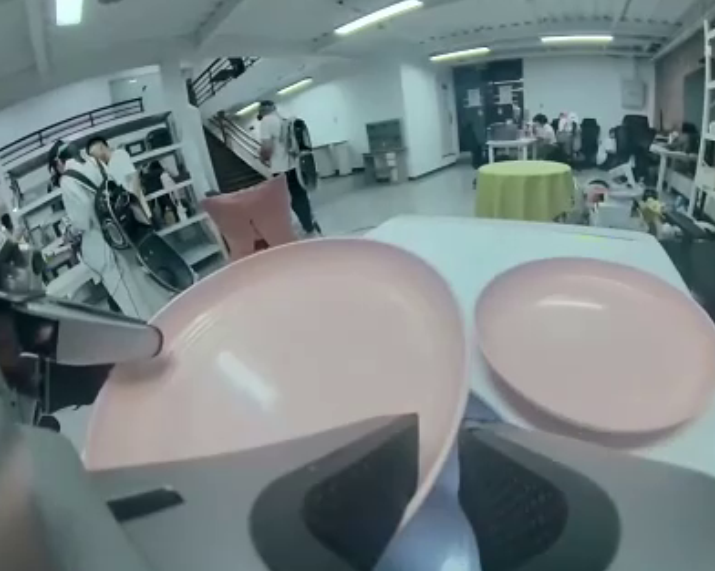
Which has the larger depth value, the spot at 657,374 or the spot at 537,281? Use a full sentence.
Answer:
Between the spot at 537,281 and the spot at 657,374, the one that lies farther from the camera is the spot at 537,281.
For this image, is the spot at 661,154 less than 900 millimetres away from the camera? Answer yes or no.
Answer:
no
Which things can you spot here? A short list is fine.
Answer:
Pink plates, white table, gripper, round table with cloth, shelves, people, stairs
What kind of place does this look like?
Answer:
A large indoor workshop or office
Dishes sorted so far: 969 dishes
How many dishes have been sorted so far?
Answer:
969 dishes
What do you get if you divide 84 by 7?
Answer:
12
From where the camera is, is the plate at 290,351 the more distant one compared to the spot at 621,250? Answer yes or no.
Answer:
no
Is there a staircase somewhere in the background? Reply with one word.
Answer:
Yes
